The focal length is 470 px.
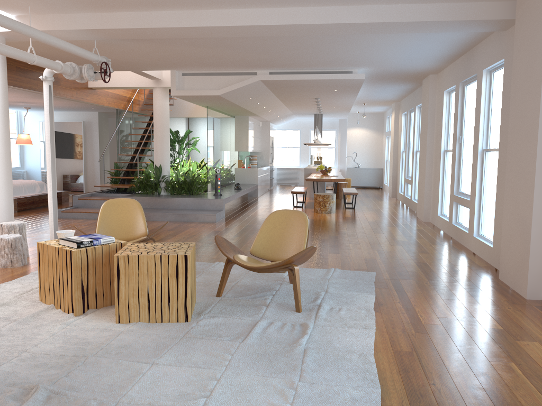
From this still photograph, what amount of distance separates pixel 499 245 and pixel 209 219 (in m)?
4.91

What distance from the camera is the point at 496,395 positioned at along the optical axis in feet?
8.19

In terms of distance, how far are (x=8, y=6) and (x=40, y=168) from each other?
366 inches

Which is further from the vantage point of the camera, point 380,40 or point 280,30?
point 380,40

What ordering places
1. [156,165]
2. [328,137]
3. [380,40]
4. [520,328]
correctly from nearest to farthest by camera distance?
[520,328] → [380,40] → [156,165] → [328,137]

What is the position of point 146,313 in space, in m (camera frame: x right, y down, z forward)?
(-0.92, 0.82, 3.47)

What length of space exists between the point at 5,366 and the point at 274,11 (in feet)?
13.3

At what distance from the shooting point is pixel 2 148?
5.72 meters

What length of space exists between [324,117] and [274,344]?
14446 millimetres

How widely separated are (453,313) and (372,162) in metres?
13.9

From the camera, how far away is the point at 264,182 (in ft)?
47.7

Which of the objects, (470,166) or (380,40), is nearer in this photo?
(380,40)

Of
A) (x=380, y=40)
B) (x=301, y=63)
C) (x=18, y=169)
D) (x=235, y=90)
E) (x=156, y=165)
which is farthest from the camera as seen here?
(x=18, y=169)

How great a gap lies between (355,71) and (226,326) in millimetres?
5920

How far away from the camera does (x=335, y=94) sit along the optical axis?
401 inches

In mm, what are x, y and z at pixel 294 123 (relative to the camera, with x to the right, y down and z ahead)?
(904, -3058, 18017)

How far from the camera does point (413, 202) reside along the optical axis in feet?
35.0

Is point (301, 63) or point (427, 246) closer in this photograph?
point (427, 246)

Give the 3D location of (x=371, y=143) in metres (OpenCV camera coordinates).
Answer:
(3.69, -2.18, 17.19)

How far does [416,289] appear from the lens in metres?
4.42

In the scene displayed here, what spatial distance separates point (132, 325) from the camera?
11.2ft

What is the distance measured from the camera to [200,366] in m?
2.76

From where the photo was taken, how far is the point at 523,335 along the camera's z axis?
131 inches
